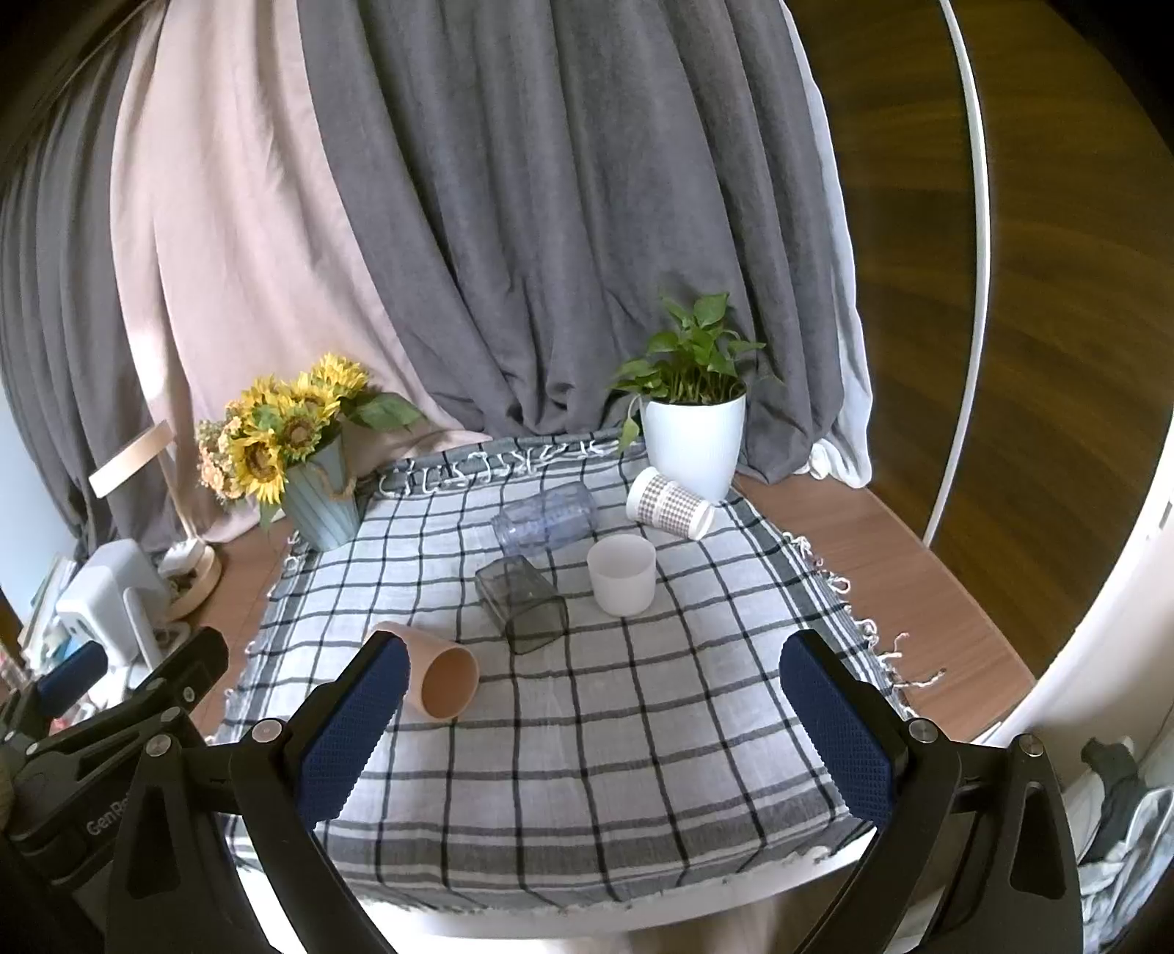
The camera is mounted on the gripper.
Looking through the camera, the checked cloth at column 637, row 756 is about 12.8 inches away.
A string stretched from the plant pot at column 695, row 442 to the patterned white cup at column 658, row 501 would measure 3.4 inches.
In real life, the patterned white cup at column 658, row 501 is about 4.2 inches long.
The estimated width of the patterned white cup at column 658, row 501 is 2.3 inches.
